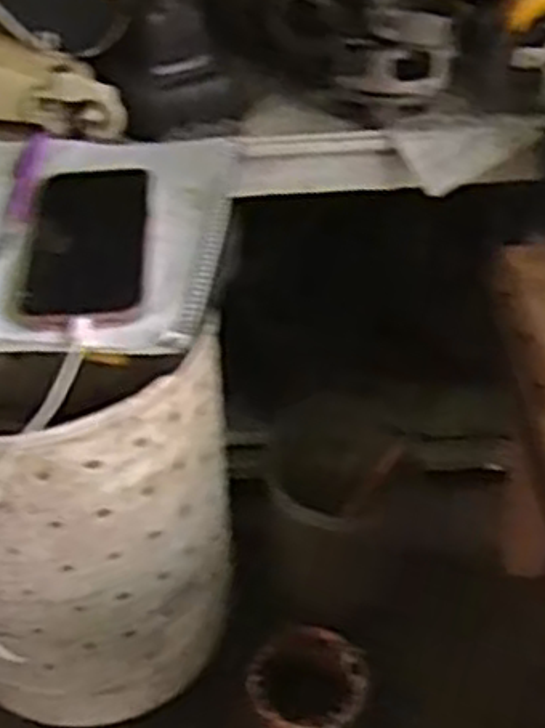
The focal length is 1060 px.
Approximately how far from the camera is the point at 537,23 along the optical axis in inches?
31.36

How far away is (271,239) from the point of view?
1108mm

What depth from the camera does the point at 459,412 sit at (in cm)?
109.5

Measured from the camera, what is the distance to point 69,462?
0.678m

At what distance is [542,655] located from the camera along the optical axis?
0.956 metres

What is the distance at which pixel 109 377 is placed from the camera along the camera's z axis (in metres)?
0.660

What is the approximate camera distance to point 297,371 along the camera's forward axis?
1121mm

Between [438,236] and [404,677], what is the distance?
43.9cm

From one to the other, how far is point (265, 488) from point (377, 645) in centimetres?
17.5

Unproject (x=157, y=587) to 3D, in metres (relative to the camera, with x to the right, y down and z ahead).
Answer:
(-0.086, 0.168, 0.796)

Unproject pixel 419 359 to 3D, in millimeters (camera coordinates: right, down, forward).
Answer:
(153, -4, 1105)

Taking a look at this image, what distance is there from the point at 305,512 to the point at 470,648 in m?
0.197

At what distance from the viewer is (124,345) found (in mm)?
634

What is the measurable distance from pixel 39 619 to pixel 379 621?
0.327 meters

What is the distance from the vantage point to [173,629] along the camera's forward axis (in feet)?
2.790

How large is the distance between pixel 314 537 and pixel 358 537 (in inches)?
1.61

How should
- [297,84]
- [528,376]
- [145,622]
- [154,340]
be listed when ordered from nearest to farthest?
[154,340] < [528,376] < [145,622] < [297,84]

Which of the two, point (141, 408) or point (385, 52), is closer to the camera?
point (141, 408)

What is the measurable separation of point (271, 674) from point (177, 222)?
0.401 m

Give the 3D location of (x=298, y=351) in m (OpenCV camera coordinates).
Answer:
(0.028, -0.013, 1.120)

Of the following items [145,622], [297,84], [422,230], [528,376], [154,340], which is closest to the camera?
[154,340]

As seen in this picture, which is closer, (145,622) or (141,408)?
(141,408)
